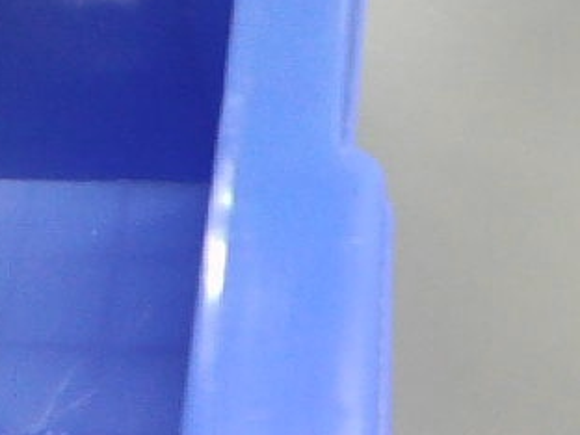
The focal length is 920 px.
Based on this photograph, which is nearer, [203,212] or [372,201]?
[372,201]

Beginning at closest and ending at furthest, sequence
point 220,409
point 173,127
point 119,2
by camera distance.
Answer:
point 220,409
point 119,2
point 173,127

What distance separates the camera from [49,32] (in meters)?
0.233

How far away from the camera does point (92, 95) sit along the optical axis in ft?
0.871

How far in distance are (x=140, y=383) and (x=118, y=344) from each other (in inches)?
0.63

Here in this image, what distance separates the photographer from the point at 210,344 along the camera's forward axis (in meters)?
0.104

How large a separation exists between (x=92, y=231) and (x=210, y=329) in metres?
0.214

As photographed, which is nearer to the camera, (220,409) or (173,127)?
(220,409)

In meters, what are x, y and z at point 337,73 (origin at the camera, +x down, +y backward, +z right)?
(-0.018, -0.118, 0.006)

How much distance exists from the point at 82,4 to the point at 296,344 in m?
0.154

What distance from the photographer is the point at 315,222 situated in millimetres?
112

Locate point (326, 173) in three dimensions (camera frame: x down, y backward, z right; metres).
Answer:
(-0.005, -0.116, 0.004)

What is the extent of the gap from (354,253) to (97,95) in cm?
17.3

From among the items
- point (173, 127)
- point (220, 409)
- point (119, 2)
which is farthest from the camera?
point (173, 127)

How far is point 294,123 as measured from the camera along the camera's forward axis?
0.119 m

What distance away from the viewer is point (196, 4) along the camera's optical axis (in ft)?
0.770

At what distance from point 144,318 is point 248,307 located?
0.640ft

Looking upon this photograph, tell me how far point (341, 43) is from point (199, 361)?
0.046 meters

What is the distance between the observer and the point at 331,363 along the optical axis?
102mm

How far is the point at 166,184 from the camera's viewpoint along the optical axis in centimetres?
31.2

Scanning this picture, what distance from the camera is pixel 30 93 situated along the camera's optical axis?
10.35 inches

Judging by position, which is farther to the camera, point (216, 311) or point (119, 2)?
point (119, 2)

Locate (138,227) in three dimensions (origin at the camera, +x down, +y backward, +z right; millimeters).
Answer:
(3, -312, -52)
